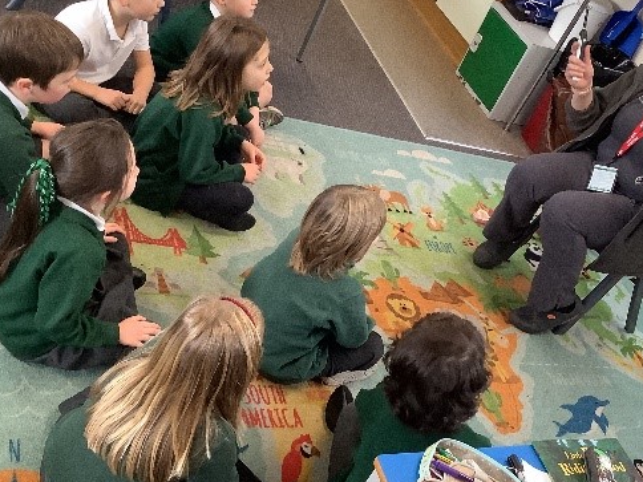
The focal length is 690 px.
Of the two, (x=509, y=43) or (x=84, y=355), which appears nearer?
(x=84, y=355)

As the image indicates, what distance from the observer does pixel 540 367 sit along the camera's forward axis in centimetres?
268

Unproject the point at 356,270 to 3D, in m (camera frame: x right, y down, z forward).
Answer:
(0.14, 0.11, 2.68)

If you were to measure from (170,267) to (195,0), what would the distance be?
6.72 feet

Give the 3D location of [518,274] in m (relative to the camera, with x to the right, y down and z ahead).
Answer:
(0.89, 0.15, 3.08)

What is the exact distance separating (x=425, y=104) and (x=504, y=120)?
553mm

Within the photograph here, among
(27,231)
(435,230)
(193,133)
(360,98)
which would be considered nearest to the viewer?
(27,231)

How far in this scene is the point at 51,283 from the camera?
1.67m

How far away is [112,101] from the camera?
8.54 feet

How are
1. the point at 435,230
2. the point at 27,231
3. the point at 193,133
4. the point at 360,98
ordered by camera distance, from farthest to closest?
the point at 360,98
the point at 435,230
the point at 193,133
the point at 27,231

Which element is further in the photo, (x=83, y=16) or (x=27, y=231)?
(x=83, y=16)

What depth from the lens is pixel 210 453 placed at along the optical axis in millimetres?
1386

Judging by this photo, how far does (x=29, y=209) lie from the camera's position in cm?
167

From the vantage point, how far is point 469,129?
396cm

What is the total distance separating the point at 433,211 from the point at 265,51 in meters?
1.19

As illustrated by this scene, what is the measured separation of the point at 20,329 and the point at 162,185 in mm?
799

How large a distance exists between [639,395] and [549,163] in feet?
3.32

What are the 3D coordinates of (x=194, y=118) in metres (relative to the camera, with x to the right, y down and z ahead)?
(-0.41, -0.40, 2.30)

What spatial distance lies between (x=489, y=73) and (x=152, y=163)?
246 centimetres

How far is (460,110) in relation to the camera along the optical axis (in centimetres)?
409

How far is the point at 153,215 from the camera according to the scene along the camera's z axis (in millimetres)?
2533

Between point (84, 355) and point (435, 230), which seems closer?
point (84, 355)

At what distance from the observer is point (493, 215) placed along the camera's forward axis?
2.93m
